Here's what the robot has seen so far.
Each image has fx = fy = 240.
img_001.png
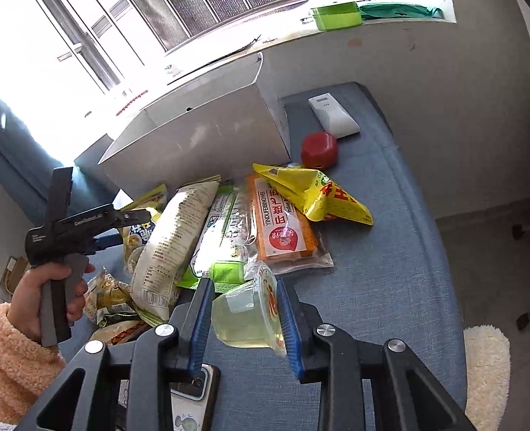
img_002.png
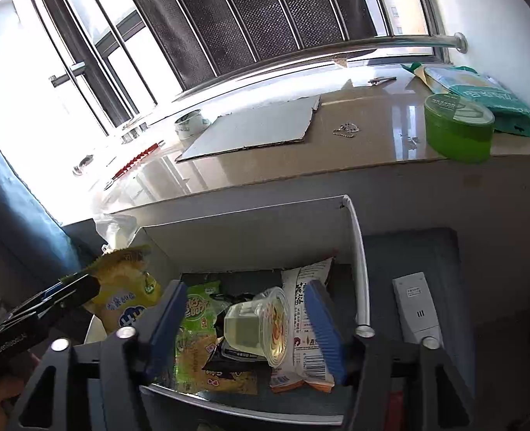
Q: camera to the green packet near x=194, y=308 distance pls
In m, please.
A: 0.307m
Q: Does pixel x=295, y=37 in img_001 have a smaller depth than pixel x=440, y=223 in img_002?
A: No
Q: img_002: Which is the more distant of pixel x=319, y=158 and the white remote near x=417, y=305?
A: Pixel x=319, y=158
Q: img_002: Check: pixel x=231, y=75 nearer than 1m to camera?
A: Yes
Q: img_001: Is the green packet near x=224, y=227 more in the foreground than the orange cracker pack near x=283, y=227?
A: No
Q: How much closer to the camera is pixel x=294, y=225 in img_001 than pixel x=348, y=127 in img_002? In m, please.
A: 0.110m
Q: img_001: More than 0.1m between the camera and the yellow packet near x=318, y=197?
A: Yes
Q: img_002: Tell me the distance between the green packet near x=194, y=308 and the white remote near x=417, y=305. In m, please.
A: 0.288m
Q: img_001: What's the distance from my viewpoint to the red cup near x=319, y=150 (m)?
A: 0.275m
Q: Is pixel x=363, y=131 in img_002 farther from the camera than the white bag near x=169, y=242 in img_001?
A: Yes
